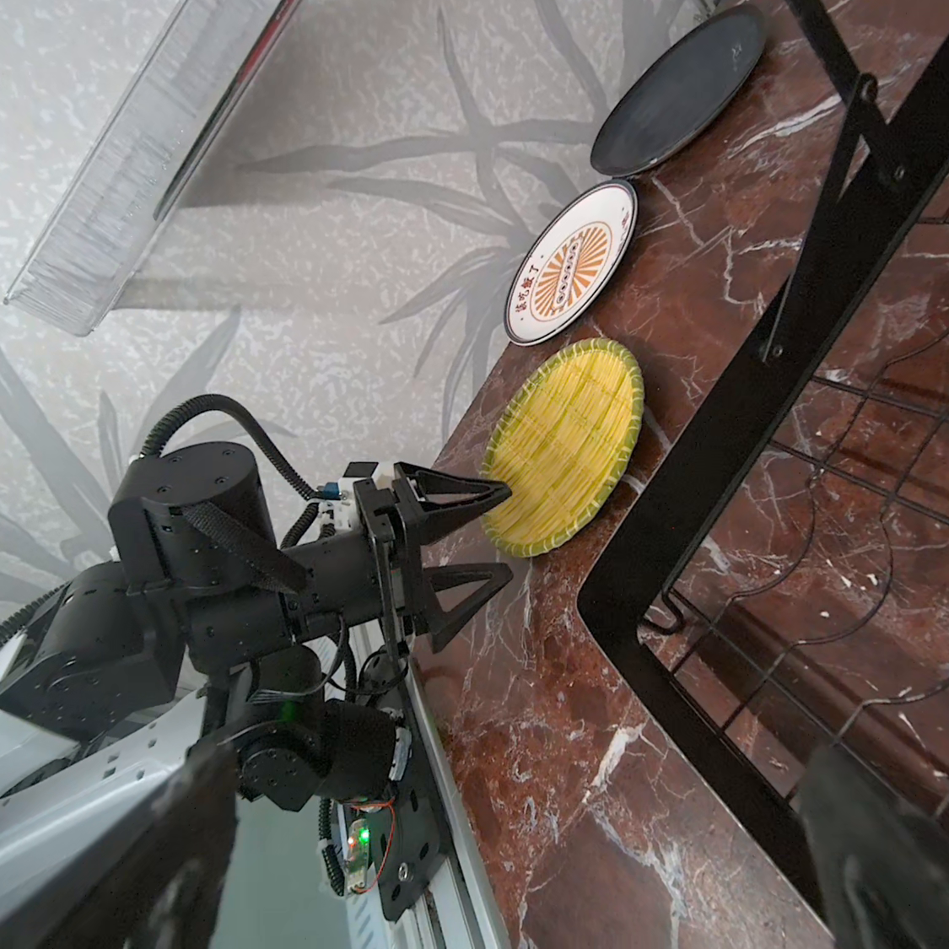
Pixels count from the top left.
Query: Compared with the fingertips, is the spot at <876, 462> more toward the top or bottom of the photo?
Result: top
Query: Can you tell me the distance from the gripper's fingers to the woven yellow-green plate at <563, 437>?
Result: approximately 382 millimeters
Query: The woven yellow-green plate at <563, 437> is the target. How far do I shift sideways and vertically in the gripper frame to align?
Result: 37 millimeters right / 116 millimeters down
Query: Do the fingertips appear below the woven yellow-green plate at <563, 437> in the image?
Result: yes
